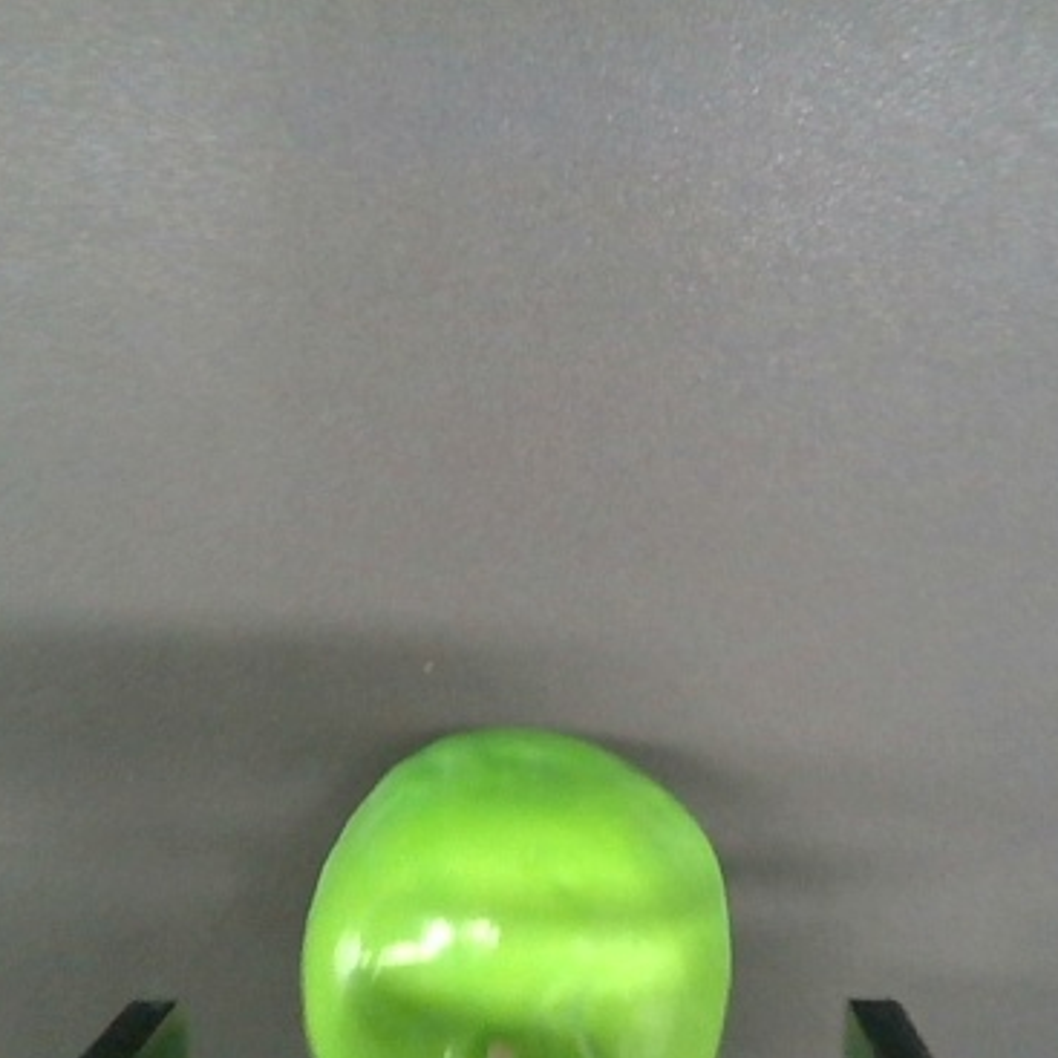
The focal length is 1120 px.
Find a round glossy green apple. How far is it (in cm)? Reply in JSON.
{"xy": [517, 944], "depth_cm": 16.3}
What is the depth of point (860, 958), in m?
0.239
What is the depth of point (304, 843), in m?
0.236
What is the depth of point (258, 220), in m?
0.215
